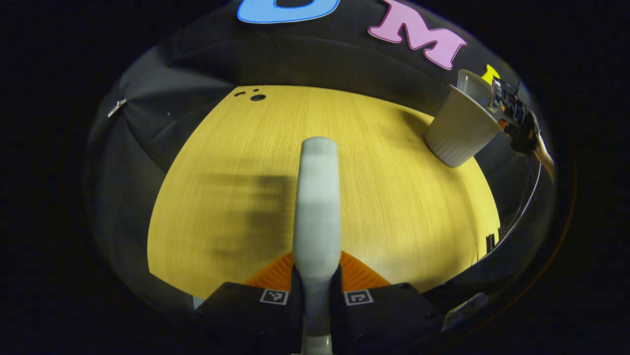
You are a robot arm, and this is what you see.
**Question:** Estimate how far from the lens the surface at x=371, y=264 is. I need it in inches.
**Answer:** Somewhere near 8 inches.

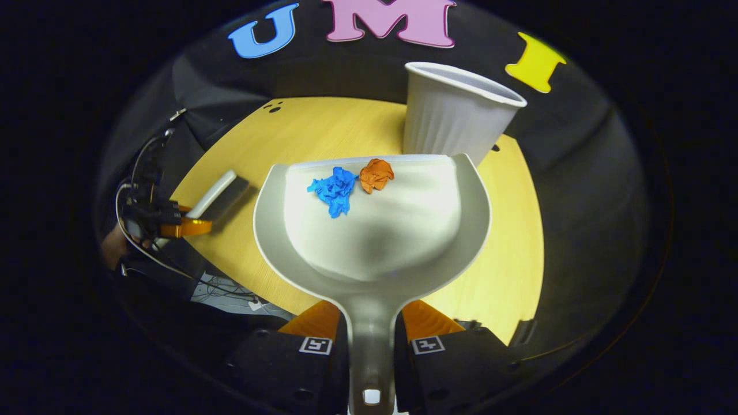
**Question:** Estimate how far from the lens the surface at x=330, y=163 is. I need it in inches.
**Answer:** Somewhere near 7 inches.

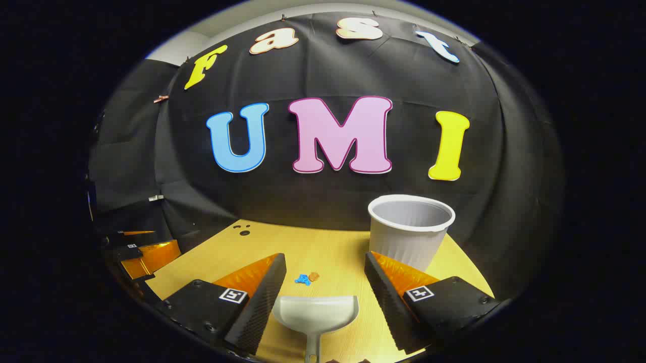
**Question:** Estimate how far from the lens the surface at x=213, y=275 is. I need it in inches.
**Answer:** Somewhere near 14 inches.

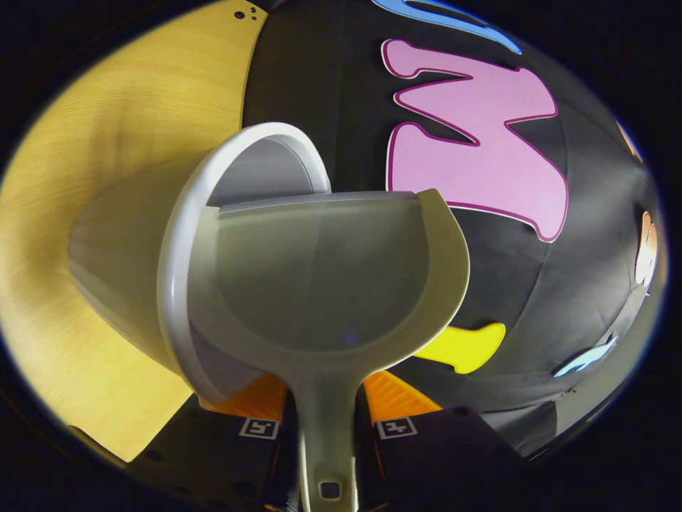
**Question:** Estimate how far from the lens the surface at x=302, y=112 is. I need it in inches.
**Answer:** Somewhere near 13 inches.

